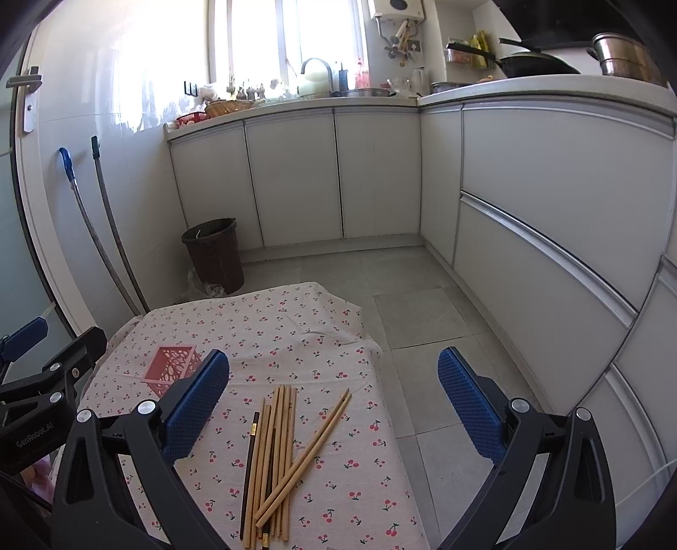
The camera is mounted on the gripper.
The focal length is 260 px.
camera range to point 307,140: 103.4 cm
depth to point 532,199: 46.3 cm
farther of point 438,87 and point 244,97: point 244,97
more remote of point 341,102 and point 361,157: point 361,157
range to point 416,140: 105.1 cm
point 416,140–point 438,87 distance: 29.2 cm
